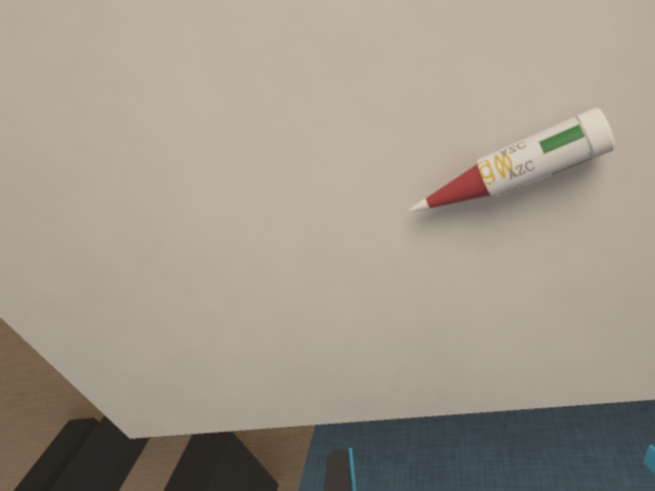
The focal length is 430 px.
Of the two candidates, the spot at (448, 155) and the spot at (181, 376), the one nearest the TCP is the spot at (448, 155).
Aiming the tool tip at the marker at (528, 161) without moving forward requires 0.04 m to the right and 0.06 m up.
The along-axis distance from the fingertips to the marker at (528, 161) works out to 0.09 m.
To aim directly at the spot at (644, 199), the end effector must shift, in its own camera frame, up.
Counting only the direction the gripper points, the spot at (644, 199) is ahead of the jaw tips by 0.10 m.
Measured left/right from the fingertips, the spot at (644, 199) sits 0.10 m to the right.
